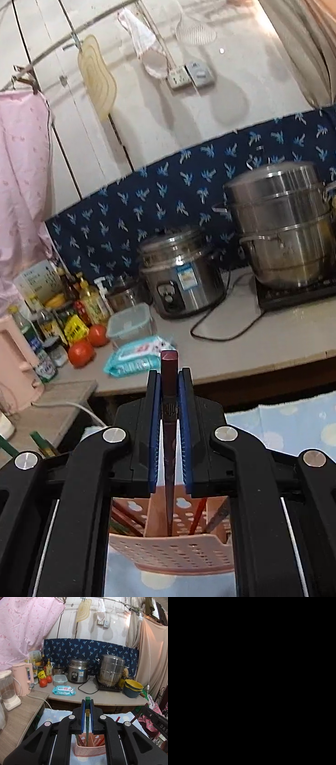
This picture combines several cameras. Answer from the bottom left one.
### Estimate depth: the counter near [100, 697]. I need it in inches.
~27.7 in

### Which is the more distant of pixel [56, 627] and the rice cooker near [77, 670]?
Pixel [56, 627]

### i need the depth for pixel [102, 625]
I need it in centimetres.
~95.0 cm

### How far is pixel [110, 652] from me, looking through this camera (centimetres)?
~101.9 cm

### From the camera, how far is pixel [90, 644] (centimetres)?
~98.8 cm

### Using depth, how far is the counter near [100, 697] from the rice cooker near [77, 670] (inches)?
~14.3 in

